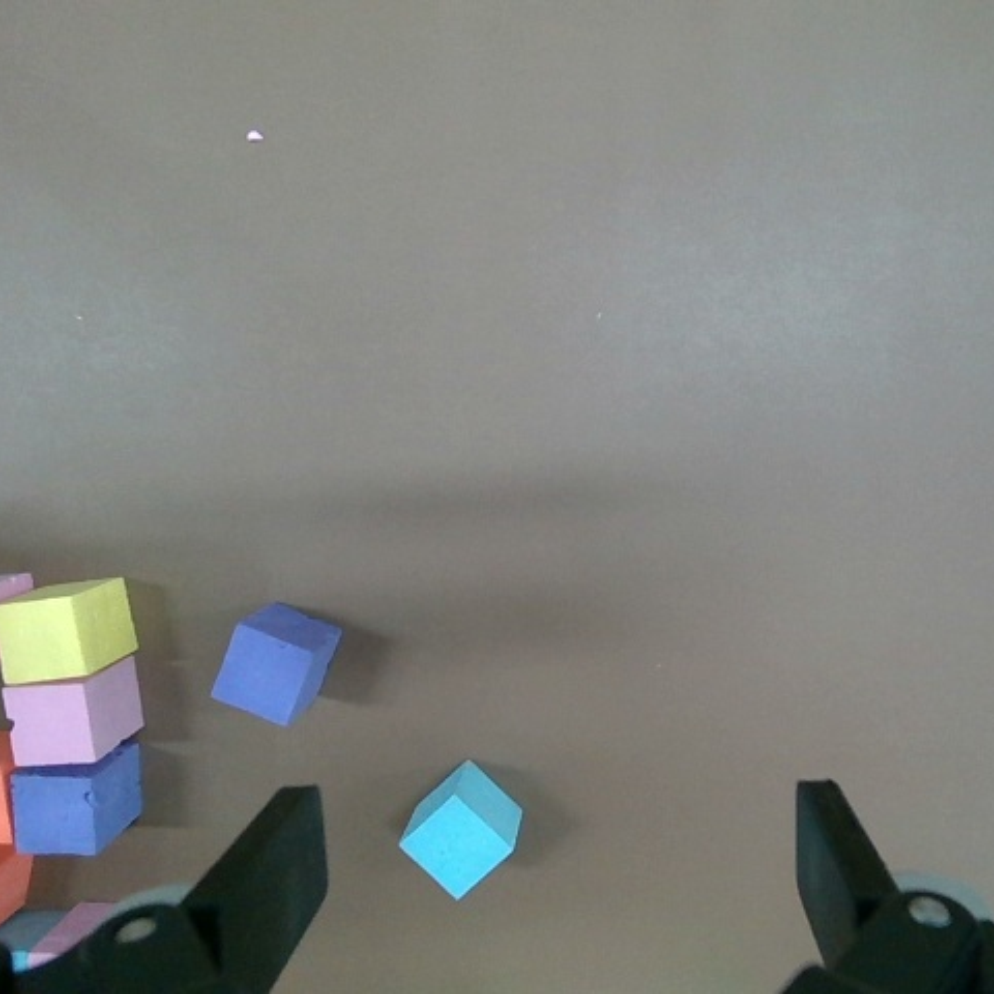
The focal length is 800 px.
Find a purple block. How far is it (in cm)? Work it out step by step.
Position in the image: (65, 719)
Opposite edges: (67, 680), (86, 763)
Apparent size = √((86 − 67)² + (763 − 680)²) = 85 px
Physical size ≈ 6.2 cm
Depth = focal length × physical size / apparent size = 800 × 6.2 / 85 = 58.4 cm
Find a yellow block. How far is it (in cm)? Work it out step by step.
Position in the image: (56, 632)
Opposite edges: (54, 587), (72, 676)
Apparent size = √((72 − 54)² + (676 − 587)²) = 91 px
Physical size ≈ 6.5 cm
Depth = focal length × physical size / apparent size = 800 × 6.5 / 91 = 57.1 cm
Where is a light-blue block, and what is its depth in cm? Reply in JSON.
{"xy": [460, 833], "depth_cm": 57.7}
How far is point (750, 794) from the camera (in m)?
0.628
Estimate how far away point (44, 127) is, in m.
0.565
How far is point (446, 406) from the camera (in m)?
0.589
